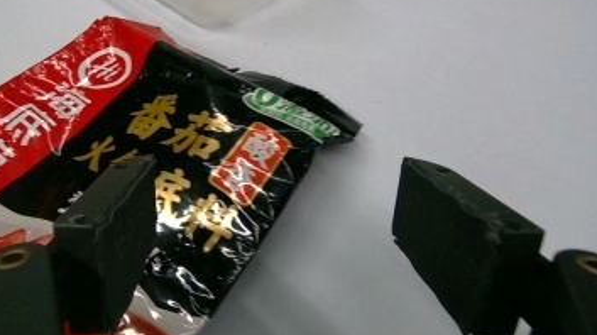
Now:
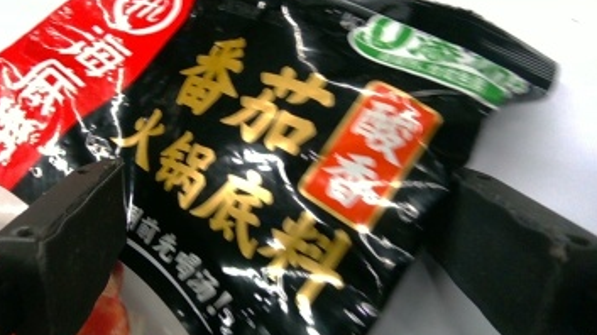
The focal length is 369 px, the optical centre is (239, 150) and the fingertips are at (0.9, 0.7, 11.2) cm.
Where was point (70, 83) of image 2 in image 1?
[44, 122]
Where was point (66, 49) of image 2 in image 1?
[41, 97]
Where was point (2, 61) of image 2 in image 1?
out of view
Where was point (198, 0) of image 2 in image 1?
[144, 69]
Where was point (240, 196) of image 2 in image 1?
[168, 184]
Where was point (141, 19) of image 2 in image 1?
[99, 79]
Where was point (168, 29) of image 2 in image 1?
[120, 86]
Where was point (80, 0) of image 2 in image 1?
[51, 63]
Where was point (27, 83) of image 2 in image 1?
[9, 121]
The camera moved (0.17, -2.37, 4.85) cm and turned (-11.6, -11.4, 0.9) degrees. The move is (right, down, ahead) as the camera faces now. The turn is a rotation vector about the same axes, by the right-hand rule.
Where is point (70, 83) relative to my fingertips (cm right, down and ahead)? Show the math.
Same point in image 1: (44, 122)
Lens distortion: small
With the camera's turn undone = (44, 122) rotated by (11.6, 11.4, -0.9) degrees = (124, 52)
Parallax in x = 124 − 70 = 54 px
Pixels from centre = 124 − 239 = -115 px
Depth = (focal length × move right − pixels from centre × move ahead) / parallax = (369 × 0.17 − (-115) × 4.85) / 54 = (62.73 − (-557.75)) / 54 = 620.48 / 54 = 11.5 cm
Right of the camera = (x − centre x) × depth / focal length = (70 − 239) × 11.5 / 369 = -5.3 cm
Down from the camera = (y − centre y) × depth / focal length = (83 − 150) × 11.5 / 369 = -2.1 cm
Offset = (right, down, depth) − fingertips = (-5.3, -2.1, 11.5) − (0.9, 0.7, 11.2) = (-6.2, -2.8, 0.3) cm
Would the fingertips close on that exact spot? no
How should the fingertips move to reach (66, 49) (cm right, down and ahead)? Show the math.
Same point in image 1: (41, 97)
Lens distortion: small
With the camera's turn undone = (41, 97) rotated by (11.6, 11.4, -0.9) degrees = (119, 28)
Parallax in x = 119 − 66 = 53 px
Pixels from centre = 119 − 239 = -120 px
Depth = (focal length × move right − pixels from centre × move ahead) / parallax = (369 × 0.17 − (-120) × 4.85) / 53 = (62.73 − (-582)) / 53 = 644.73 / 53 = 12.2 cm
Right of the camera = (x − centre x) × depth / focal length = (66 − 239) × 12.2 / 369 = -5.7 cm
Down from the camera = (y − centre y) × depth / focal length = (49 − 150) × 12.2 / 369 = -3.3 cm
Offset = (right, down, depth) − fingertips = (-5.7, -3.3, 12.2) − (0.9, 0.7, 11.2) = (-6.6, -4.0, 1.0) cm
Would the fingertips close on that exact spot? no
